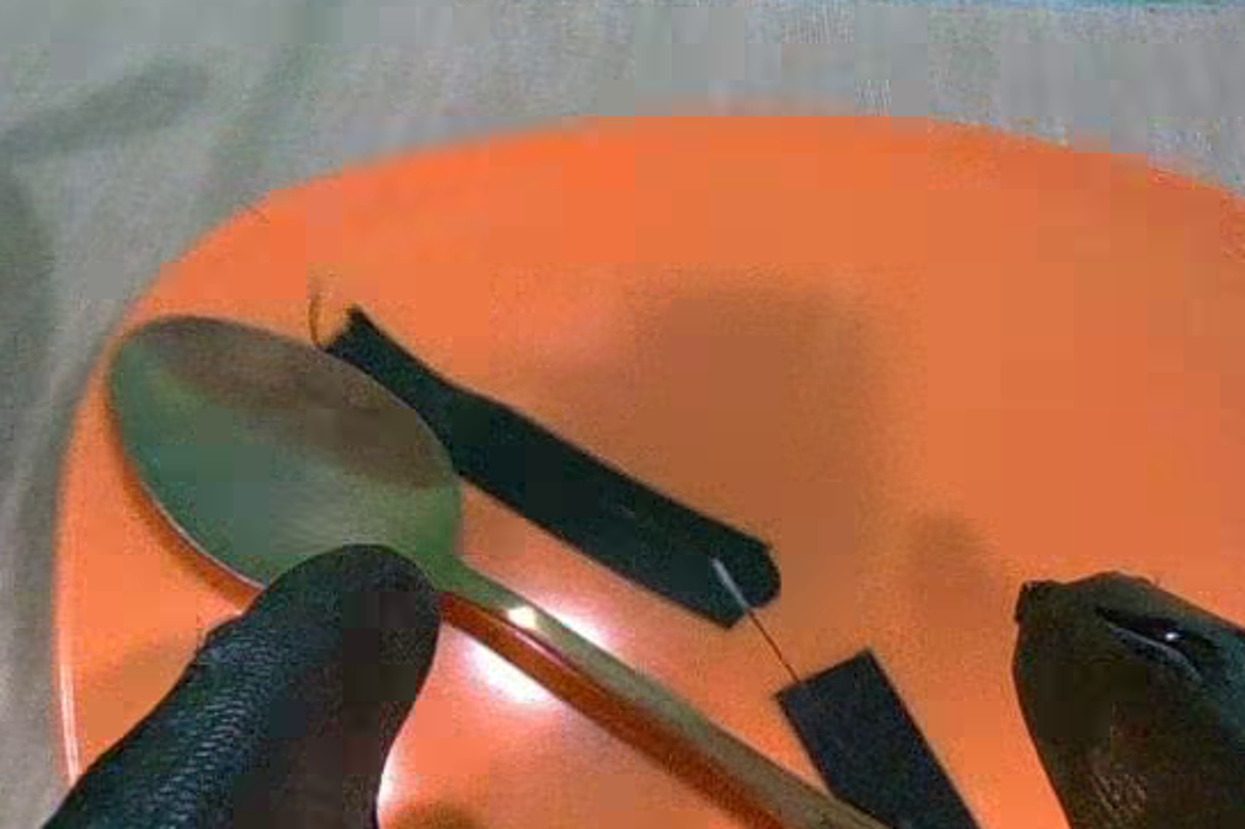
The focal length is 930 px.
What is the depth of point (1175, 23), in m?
0.23
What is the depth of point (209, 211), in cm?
19.9
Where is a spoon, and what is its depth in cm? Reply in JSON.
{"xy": [272, 451], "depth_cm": 15.1}
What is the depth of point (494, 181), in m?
0.20
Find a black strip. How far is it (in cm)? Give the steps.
Position in the image: (597, 508)
Endpoints: (326, 349), (768, 602)
Size in pixels = √((768 - 326)² + (602 - 349)²) = 509 px
True size ≈ 9.3 cm
Depth = focal length · true size / size in pixels = 930 · 9.3 / 509 = 17.0 cm
